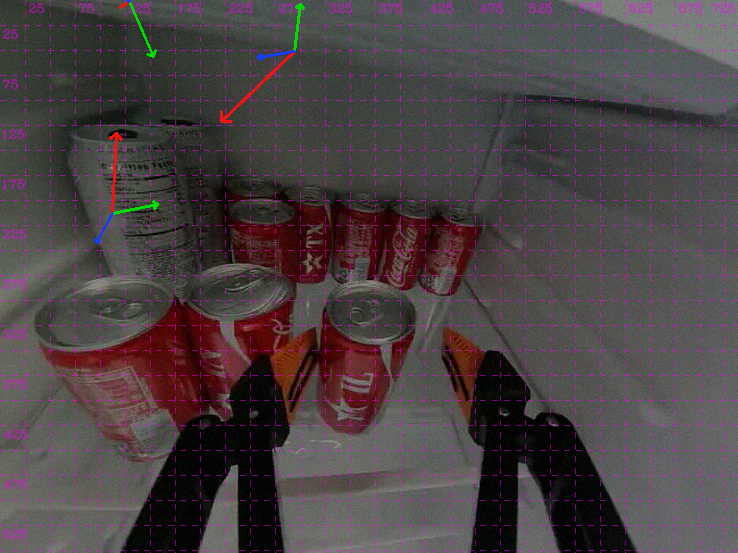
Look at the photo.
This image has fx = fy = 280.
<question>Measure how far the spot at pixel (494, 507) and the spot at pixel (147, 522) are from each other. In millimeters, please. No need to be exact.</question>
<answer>106</answer>
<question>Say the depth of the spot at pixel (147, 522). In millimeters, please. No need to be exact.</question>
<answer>80</answer>
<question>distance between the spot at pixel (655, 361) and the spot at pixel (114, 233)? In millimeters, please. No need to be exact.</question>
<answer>372</answer>
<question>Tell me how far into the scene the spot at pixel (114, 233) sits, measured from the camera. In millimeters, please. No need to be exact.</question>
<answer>190</answer>
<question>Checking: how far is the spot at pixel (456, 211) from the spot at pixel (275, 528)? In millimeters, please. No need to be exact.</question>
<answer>335</answer>
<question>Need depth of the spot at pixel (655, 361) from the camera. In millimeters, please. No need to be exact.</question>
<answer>171</answer>
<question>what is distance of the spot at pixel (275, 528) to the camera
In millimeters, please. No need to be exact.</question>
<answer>81</answer>
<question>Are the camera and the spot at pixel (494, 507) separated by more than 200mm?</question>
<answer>no</answer>
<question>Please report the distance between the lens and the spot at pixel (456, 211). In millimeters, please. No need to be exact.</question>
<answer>343</answer>
